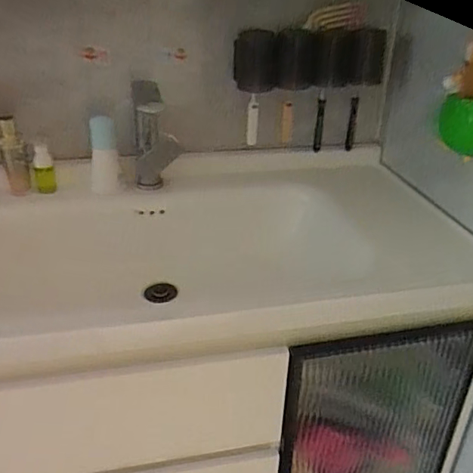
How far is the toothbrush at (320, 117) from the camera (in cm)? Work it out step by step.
Edge pixels: (322, 89), (316, 152)
Real size parallel to the image plane ≈ 12.4 cm
Apparent size = √((322 − 316)² + (152 − 89)²) = 63 px
Focal length ≈ 500 px
Distance = focal length × real size / apparent size = 500 × 12.4 / 63 = 98.4 cm
